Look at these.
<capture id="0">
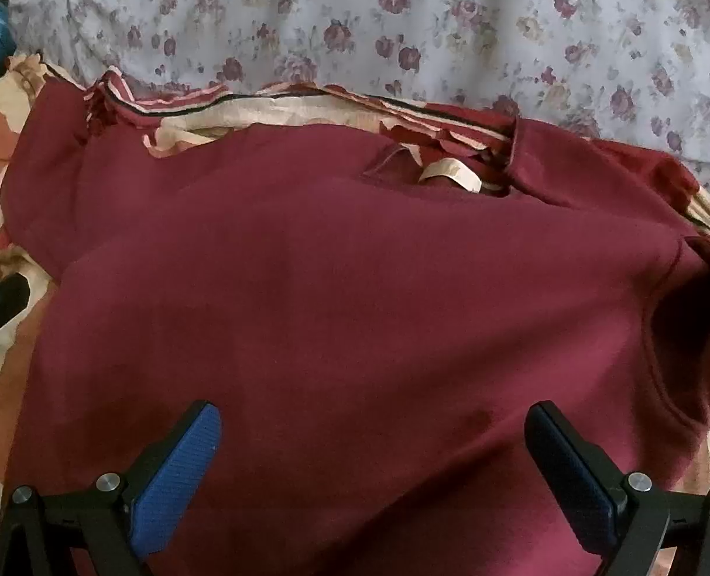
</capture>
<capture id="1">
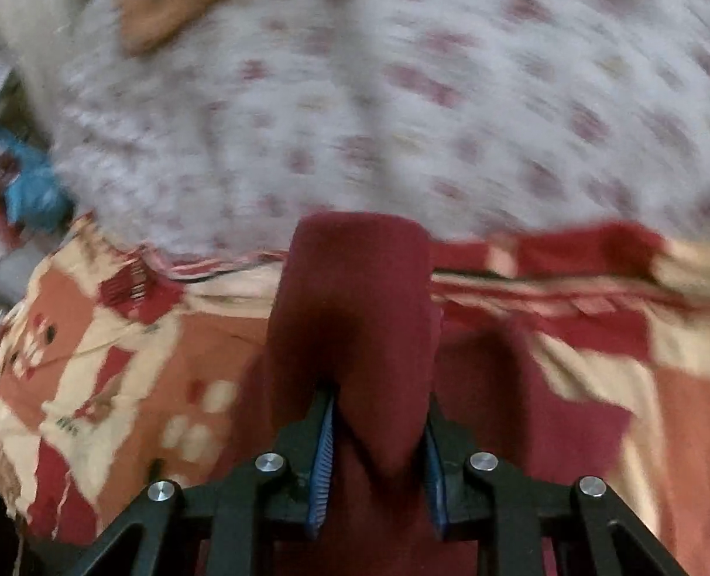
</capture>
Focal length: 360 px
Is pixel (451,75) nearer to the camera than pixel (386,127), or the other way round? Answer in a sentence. In the depth comparison of pixel (386,127) and pixel (451,75), the closer one is pixel (451,75).
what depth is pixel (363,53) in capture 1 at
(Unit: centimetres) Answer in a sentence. In camera coordinates, pixel (363,53) in capture 1 has a depth of 25 centimeters.
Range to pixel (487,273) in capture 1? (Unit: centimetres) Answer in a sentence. The camera sees pixel (487,273) in capture 1 at a depth of 27 centimeters.
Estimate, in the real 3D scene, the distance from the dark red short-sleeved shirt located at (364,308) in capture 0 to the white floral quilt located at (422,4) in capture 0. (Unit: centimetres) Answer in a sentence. From the dark red short-sleeved shirt located at (364,308) in capture 0 to the white floral quilt located at (422,4) in capture 0 it is 27 centimeters.
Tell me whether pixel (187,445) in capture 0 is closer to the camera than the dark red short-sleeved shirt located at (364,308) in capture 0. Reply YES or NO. YES
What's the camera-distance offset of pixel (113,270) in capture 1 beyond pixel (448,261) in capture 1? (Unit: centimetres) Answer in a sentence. Taking pixel (448,261) in capture 1 as the reference, pixel (113,270) in capture 1 is farther away by 23 centimeters.
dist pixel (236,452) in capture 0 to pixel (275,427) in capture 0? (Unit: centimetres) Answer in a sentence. The vector from pixel (236,452) in capture 0 to pixel (275,427) in capture 0 has a length of 2 centimeters.
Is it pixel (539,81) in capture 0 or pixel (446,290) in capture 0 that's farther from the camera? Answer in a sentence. Checking pixel (539,81) in capture 0 against pixel (446,290) in capture 0, the farther from the camera turns out to be pixel (539,81) in capture 0.
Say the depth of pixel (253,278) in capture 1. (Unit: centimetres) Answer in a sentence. Looking through the camera, pixel (253,278) in capture 1 is about 40 centimeters away.
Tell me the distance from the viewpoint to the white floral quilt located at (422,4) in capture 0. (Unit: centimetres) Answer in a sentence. The white floral quilt located at (422,4) in capture 0 has a depth from the camera of 23 centimeters.
